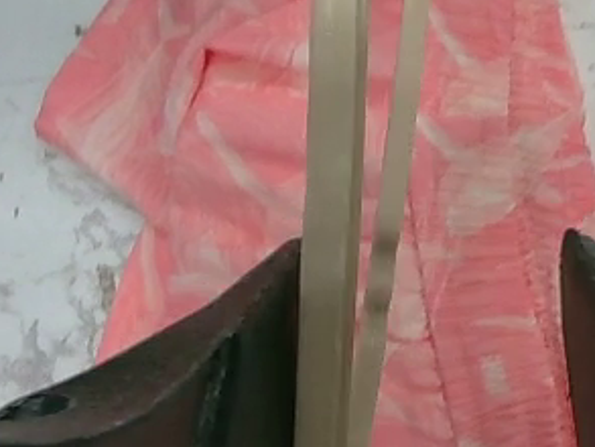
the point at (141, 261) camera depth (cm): 39.3
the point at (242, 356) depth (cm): 9.8
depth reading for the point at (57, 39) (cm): 44.9
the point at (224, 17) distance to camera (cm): 35.3
